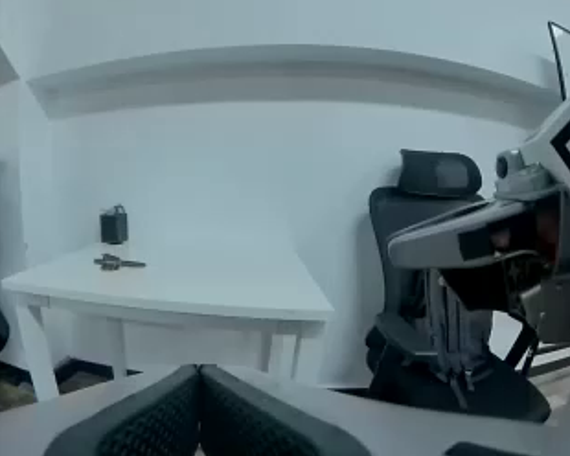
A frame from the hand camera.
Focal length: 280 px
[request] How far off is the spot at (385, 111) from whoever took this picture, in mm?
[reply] 1194 mm.
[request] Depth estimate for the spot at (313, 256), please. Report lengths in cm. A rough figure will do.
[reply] 124 cm.
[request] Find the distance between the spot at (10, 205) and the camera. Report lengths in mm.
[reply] 832 mm.
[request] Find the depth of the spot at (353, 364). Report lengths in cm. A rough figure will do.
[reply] 135 cm.
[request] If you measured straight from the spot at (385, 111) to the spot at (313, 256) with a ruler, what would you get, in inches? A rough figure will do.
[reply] 28 in.
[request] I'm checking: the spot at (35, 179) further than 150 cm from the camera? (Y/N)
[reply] N.
